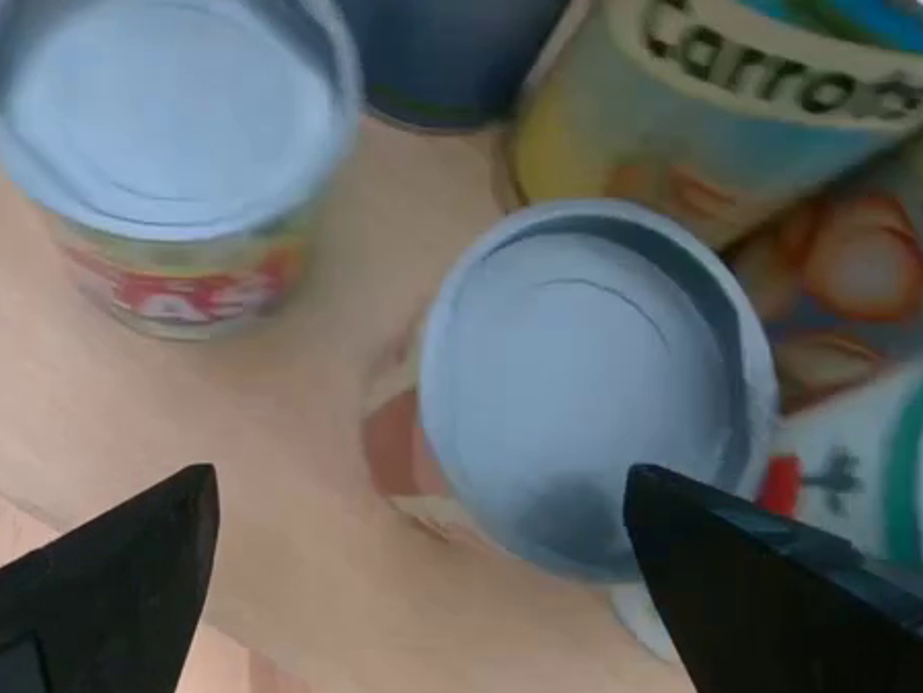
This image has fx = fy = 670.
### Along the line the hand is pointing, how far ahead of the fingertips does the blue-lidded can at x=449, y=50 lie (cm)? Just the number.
7.5

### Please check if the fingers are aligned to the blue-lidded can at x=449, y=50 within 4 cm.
no

